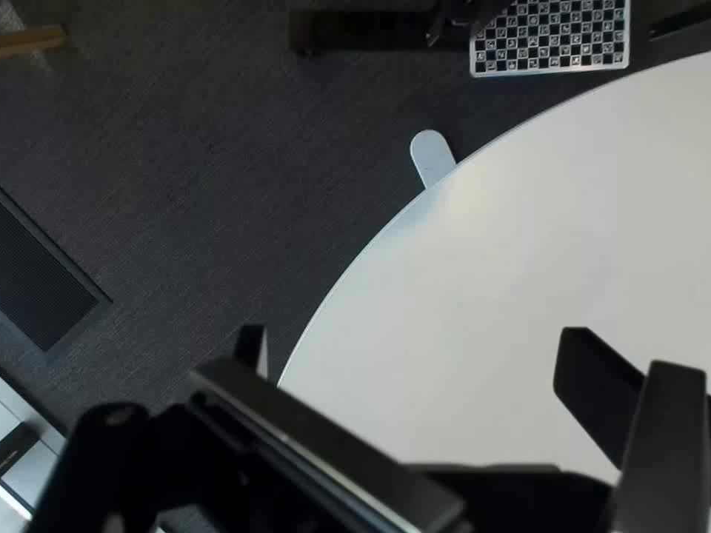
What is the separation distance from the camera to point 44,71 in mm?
1246

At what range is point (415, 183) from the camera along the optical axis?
1300mm

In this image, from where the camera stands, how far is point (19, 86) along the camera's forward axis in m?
1.25

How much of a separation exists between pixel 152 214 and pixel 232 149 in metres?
0.26

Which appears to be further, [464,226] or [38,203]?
[38,203]

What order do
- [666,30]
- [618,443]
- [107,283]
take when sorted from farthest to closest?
[107,283] → [666,30] → [618,443]

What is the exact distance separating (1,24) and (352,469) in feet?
5.04

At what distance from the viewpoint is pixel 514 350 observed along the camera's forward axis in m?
0.51

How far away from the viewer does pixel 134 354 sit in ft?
4.62

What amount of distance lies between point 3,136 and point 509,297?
52.13 inches

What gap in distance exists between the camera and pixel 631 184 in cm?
47.9

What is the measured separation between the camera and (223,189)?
1.30 m

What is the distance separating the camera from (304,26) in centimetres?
116.2

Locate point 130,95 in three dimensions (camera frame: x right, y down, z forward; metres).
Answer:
(-0.535, -0.409, 1.256)

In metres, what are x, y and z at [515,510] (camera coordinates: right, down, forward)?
(0.024, 0.038, 0.086)

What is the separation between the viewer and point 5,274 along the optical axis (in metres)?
1.37

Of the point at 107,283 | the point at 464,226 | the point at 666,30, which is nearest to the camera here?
the point at 464,226

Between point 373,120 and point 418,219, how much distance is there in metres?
0.83

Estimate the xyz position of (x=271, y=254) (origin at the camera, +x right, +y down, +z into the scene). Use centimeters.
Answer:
(-21.0, -3.0, 134.2)

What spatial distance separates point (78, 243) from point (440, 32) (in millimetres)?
1001

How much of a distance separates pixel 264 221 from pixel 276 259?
99 mm

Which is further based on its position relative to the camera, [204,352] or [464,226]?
[204,352]

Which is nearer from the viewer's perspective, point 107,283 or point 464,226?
point 464,226
